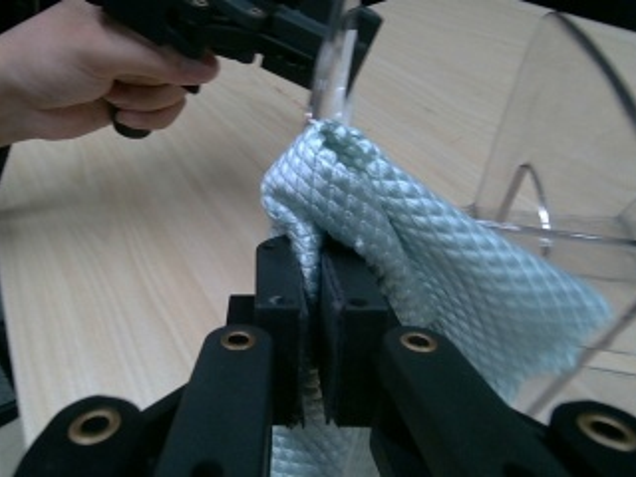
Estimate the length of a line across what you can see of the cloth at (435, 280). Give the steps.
Actual span ≈ 7.8 cm
Opposite edges: (271, 170), (566, 369)
Span in the image = √((566 − 271)² + (369 − 170)²) = 356 px
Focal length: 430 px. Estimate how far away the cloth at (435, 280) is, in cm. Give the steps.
Depth = focal length × actual span / span in the image = 430 × 7.8 / 356 = 9.4 cm
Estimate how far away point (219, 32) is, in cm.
16.8
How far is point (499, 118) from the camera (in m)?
0.346
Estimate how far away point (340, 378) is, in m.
0.073
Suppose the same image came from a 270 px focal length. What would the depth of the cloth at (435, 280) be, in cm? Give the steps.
Depth = focal length × actual span / span in the image = 270 × 7.8 / 356 = 5.9 cm
